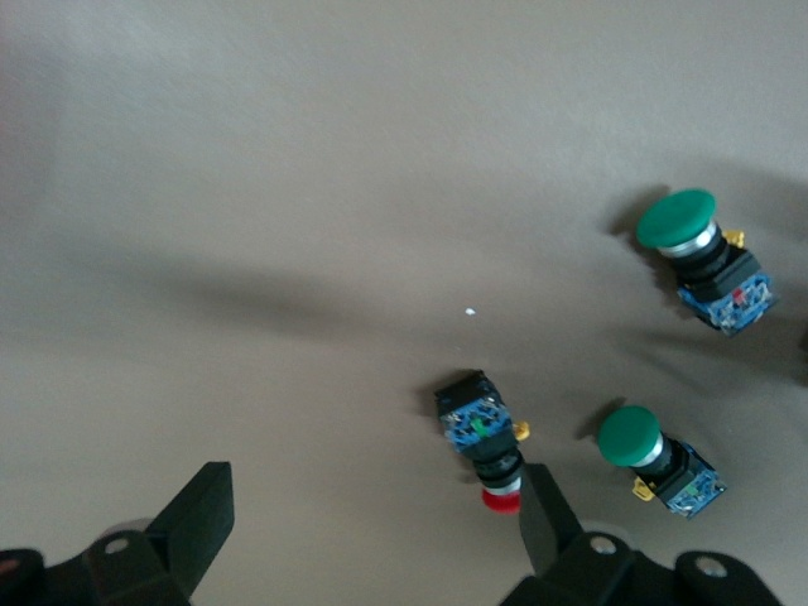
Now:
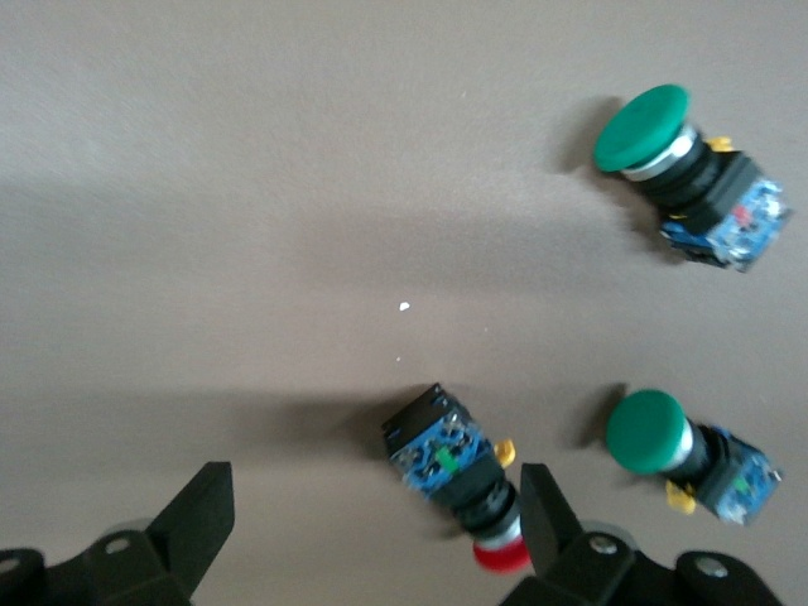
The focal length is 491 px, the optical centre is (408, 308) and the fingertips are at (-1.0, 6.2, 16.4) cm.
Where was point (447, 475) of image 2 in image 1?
[477, 438]
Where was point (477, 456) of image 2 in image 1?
[501, 429]
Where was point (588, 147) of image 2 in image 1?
[635, 220]
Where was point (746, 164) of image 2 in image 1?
[749, 260]
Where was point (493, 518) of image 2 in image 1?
[502, 474]
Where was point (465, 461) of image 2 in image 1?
[492, 431]
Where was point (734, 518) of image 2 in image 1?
[680, 511]
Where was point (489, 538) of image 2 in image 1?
[496, 487]
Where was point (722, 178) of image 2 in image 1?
[728, 267]
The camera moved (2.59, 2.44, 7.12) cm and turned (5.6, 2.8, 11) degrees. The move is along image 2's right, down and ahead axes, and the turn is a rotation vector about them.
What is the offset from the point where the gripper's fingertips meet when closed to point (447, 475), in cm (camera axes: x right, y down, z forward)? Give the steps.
Same point in image 1: (477, 438)
Lens distortion: small
With the camera's turn undone = (477, 438) rotated by (-5.6, -2.8, -11) degrees = (483, 476)
Shift in x = 483 - 447 = 36 px
Pixels from centre = 483 - 408 = 75 px
Depth = (focal length * move right - pixels from centre * move ahead) / shift = (491 * 2.59 - 75 * 7.12) / 36 = (1271.69 - 534) / 36 = 737.69 / 36 = 20.5 cm
Right of the camera = (x - centre x) * depth / focal length = (447 - 408) * 20.5 / 491 = 1.6 cm
Down from the camera = (y - centre y) * depth / focal length = (475 - 308) * 20.5 / 491 = 7.0 cm
Offset = (right, down, depth) - fingertips = (1.6, 7.0, 20.5) - (-1.0, 6.2, 16.4) = (2.6, 0.8, 4.1) cm
Between the fingers? no
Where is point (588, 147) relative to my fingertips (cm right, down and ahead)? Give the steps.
Same point in image 1: (635, 220)
Lens distortion: small
With the camera's turn undone = (635, 220) rotated by (-5.6, -2.8, -11) degrees = (588, 232)
Shift in y = 232 - 147 = 85 px
Pixels from centre = 232 - 308 = -76 px
Depth = (focal length * move down - pixels from centre * move ahead) / shift = (491 * 2.44 - (-76) * 7.12) / 85 = (1198.04 - (-541.12)) / 85 = 1739.16 / 85 = 20.5 cm
Right of the camera = (x - centre x) * depth / focal length = (588 - 408) * 20.5 / 491 = 7.5 cm
Down from the camera = (y - centre y) * depth / focal length = (147 - 308) * 20.5 / 491 = -6.7 cm
Offset = (right, down, depth) - fingertips = (7.5, -6.7, 20.5) - (-1.0, 6.2, 16.4) = (8.5, -12.9, 4.1) cm
Between the fingers? no
